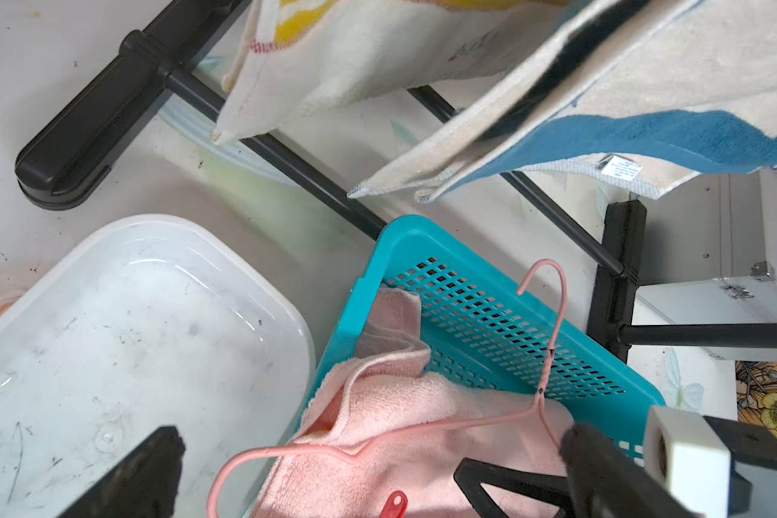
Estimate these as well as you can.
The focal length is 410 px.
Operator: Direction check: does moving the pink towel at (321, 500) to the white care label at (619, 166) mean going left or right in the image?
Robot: Right.
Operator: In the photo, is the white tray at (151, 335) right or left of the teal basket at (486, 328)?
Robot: Left.
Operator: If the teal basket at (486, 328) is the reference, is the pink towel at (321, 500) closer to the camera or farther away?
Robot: Closer.
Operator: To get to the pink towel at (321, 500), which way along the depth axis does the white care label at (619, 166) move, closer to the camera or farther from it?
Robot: Closer.
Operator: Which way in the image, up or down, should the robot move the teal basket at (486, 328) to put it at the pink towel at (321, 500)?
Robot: Down.
